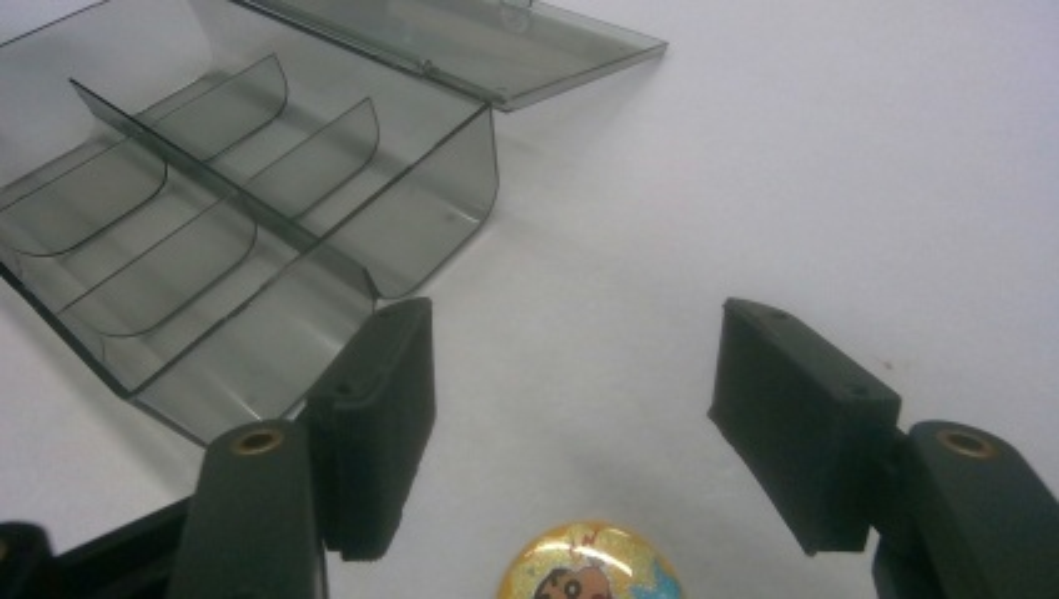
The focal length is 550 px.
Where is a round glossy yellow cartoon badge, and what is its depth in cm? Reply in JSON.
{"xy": [585, 560], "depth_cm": 12.7}
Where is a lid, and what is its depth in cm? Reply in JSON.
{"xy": [513, 51], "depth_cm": 26.6}
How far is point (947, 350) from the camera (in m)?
0.16
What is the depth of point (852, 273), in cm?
17.9
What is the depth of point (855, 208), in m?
0.20
